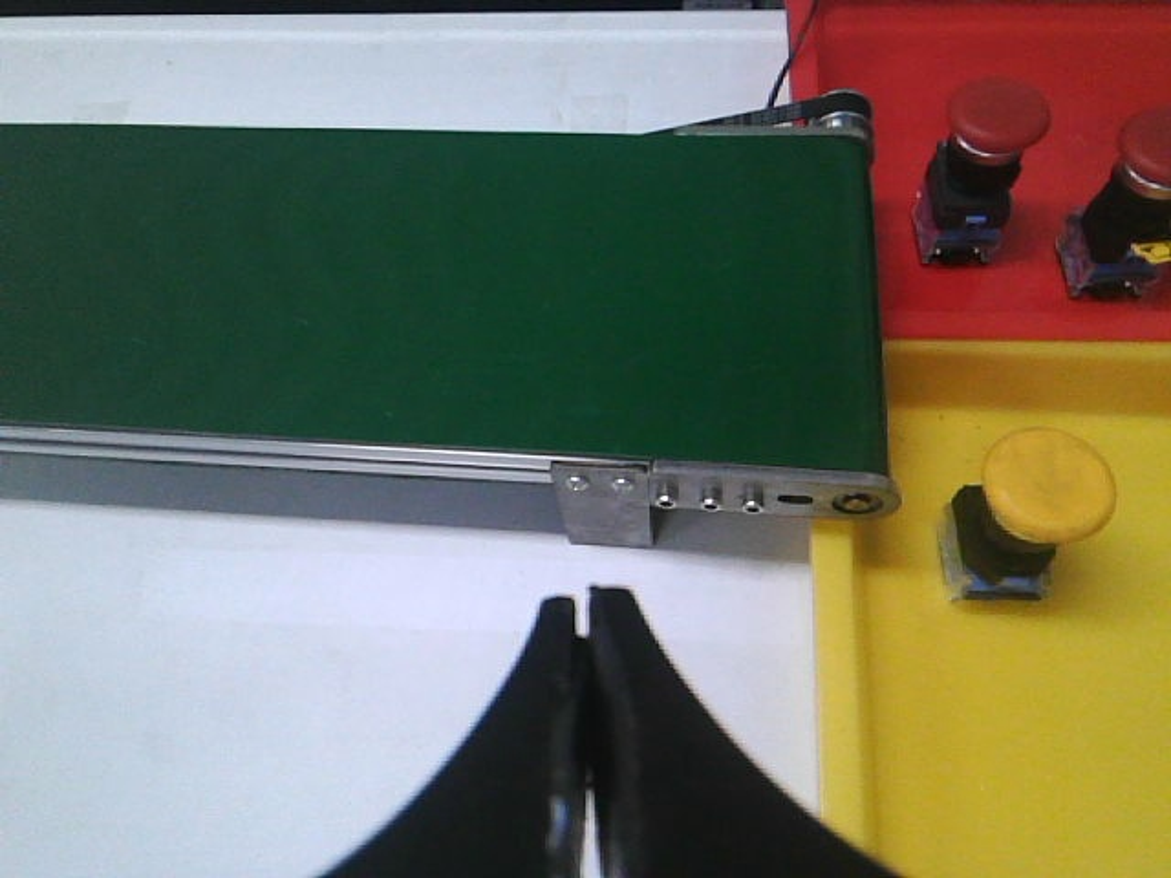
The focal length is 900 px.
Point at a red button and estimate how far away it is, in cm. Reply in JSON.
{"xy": [998, 114], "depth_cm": 35.1}
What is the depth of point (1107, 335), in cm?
35.4
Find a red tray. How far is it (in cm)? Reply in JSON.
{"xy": [1095, 55], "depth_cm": 46.9}
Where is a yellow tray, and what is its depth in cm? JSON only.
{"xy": [998, 732], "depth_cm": 31.3}
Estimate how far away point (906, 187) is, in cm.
43.7
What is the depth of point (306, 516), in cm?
37.8
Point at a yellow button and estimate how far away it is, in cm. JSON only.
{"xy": [1051, 492], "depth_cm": 27.4}
